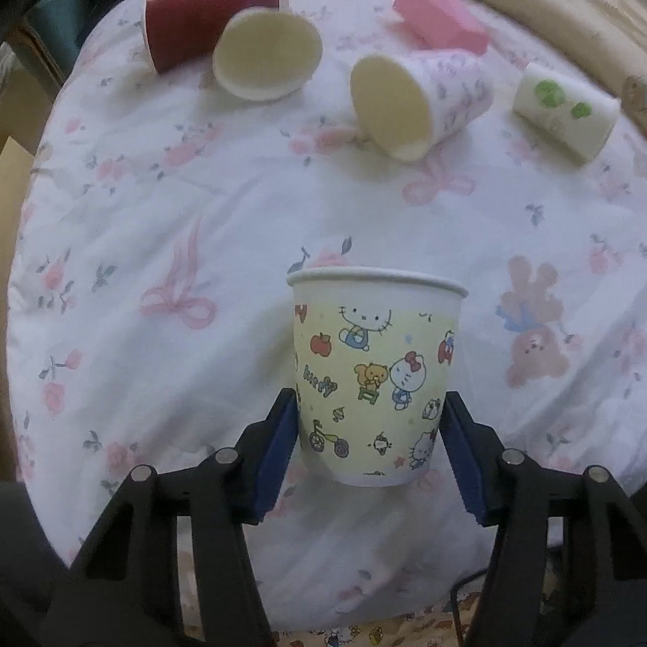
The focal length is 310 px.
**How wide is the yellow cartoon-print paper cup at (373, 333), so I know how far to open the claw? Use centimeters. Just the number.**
5.2

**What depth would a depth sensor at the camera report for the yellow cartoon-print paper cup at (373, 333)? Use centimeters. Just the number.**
9.0

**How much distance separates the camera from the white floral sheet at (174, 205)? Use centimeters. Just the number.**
14.7

